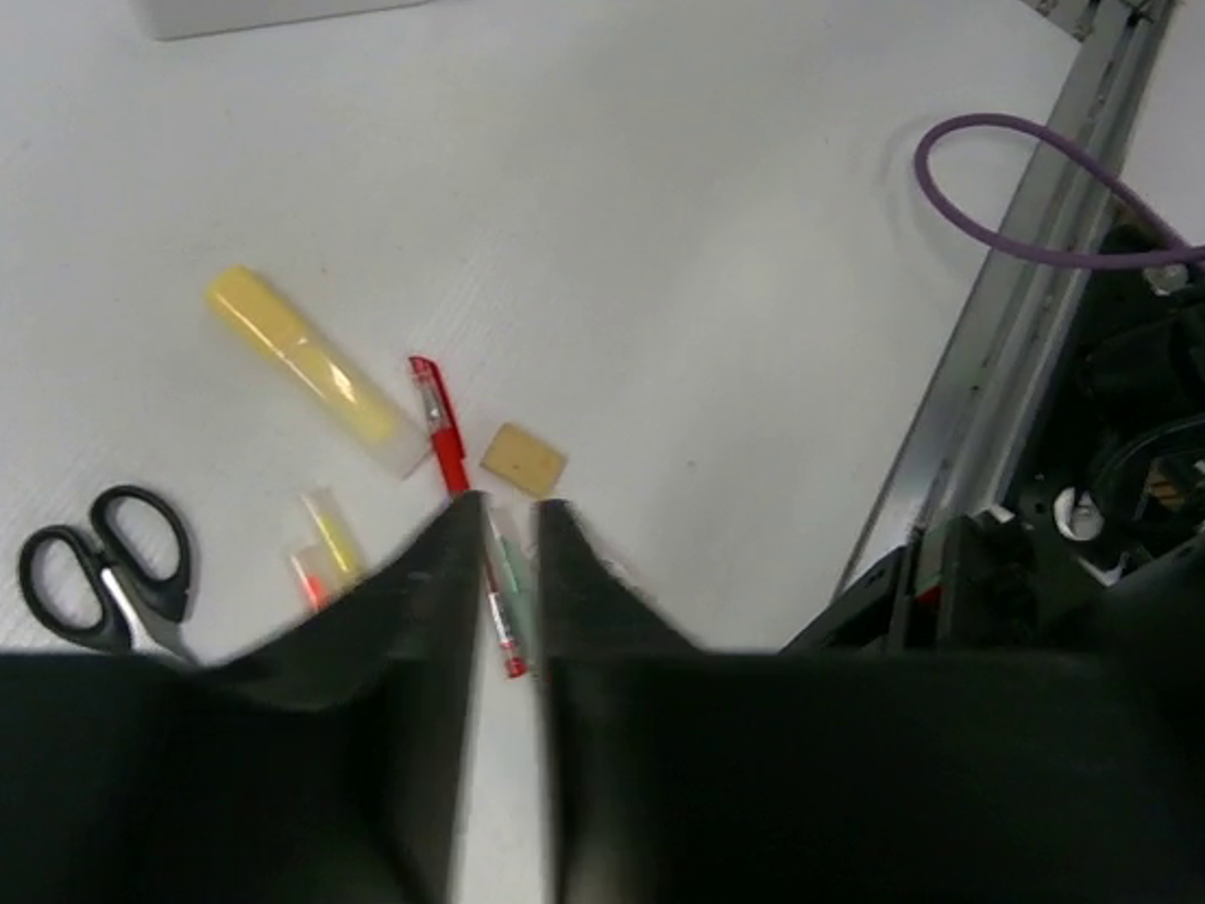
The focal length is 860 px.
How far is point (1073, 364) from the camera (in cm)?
45.4
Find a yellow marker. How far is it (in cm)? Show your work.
Pixel: (253, 310)
Edges: (218, 277), (419, 460)
Apparent span = √((419 − 218)² + (460 − 277)²) = 272 px
Physical span ≈ 11.7 cm
Depth = focal length × physical span ÷ apparent span = 860 × 11.7 ÷ 272 = 37.0 cm
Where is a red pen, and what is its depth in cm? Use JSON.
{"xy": [447, 445], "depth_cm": 37.8}
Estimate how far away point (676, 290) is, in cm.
42.6
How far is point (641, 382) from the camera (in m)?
0.412
